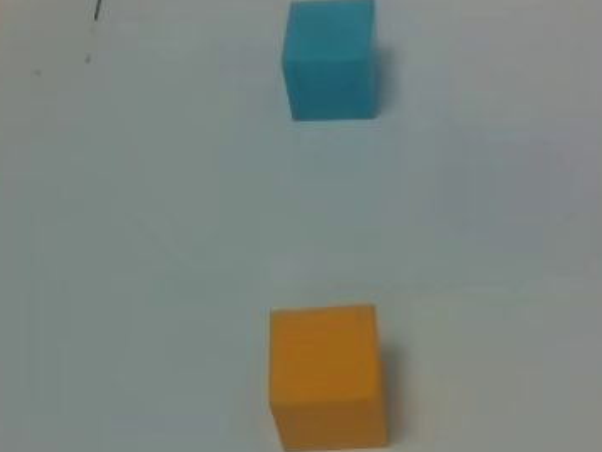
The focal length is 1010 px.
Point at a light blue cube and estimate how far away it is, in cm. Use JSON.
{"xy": [329, 58], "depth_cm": 45.5}
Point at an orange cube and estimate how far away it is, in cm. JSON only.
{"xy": [326, 375], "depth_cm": 36.2}
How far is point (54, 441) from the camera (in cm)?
40.5
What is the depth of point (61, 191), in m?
0.49
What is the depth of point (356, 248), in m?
0.44
